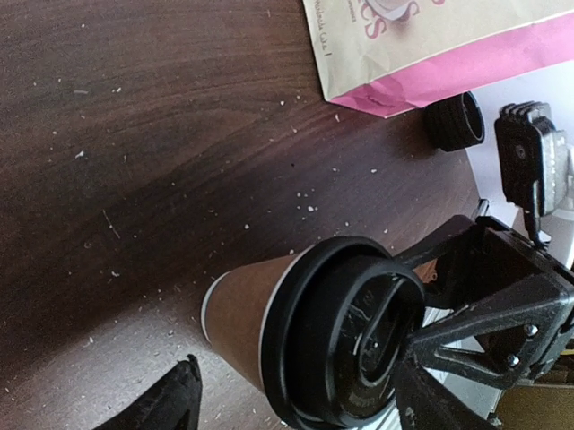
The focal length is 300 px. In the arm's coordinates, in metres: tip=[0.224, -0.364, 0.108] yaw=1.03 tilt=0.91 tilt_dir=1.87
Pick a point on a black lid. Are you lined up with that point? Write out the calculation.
Black lid: at (347, 305)
Going straight down, the gripper lands at: (289, 374)
Gap right in the picture ≈ 0.014 m
Gap up in the picture ≈ 0.025 m
Picture right, in the arm's axes = (cos(yaw), sin(yaw)) = (cos(1.03), sin(1.03)) = (0.515, 0.857)
Picture up, in the arm's axes = (-sin(yaw), cos(yaw)) = (-0.857, 0.515)
Move = gap right · picture right + gap up · picture up = 0.014 · (0.515, 0.857) + 0.025 · (-0.857, 0.515) = (-0.014, 0.025) m
Goal = tip + move = (0.224, -0.364) + (-0.014, 0.025) = (0.210, -0.339) m
Length of the move = √((-0.014)² + 0.025²) = 0.029 m
Lined up (within 0.02 m)? 0.029 ≥ 0.02, so no
